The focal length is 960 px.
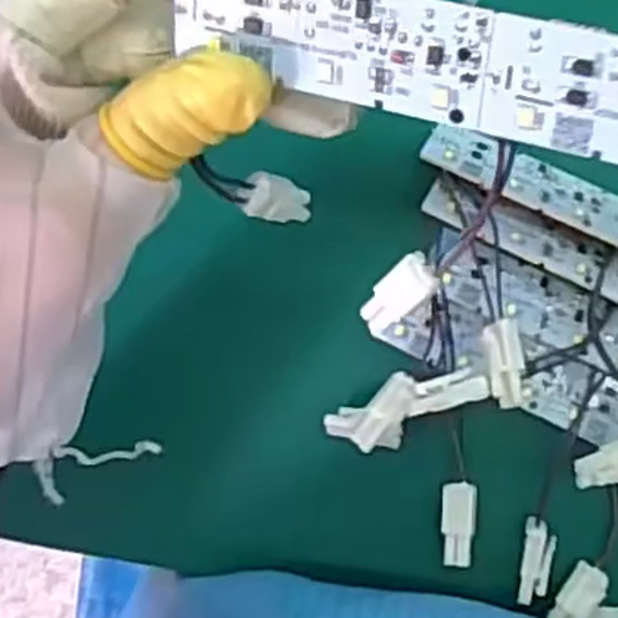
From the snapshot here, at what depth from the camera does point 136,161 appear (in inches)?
7.77

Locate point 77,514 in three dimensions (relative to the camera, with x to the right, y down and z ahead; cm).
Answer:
(-7.4, 6.5, 33.8)

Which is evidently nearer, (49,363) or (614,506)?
(49,363)

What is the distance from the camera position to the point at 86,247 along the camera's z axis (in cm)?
20.0

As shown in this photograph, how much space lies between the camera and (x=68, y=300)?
8.11 inches

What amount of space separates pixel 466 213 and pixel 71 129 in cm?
15.6

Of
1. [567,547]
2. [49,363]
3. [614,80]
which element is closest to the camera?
[614,80]

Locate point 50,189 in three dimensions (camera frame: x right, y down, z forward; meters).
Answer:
(-0.050, -0.024, 0.194)

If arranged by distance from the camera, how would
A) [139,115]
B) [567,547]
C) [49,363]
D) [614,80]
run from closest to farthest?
[614,80] → [139,115] → [49,363] → [567,547]

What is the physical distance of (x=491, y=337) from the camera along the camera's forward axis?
11.56 inches

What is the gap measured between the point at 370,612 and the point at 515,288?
11.2 cm

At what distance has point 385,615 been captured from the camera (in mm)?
278

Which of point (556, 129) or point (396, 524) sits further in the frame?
point (396, 524)

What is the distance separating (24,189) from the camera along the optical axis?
0.193 m

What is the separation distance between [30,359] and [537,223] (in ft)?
0.575

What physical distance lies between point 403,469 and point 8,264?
7.01 inches

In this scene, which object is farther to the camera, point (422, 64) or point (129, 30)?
point (129, 30)

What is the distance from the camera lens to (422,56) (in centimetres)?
17.4

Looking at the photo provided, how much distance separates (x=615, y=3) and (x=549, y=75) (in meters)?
0.194

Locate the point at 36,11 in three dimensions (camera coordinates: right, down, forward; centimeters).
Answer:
(-5.1, -5.7, 18.2)

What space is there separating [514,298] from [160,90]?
167 mm

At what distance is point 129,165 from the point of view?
19.8 centimetres

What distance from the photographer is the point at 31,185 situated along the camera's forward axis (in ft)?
0.636
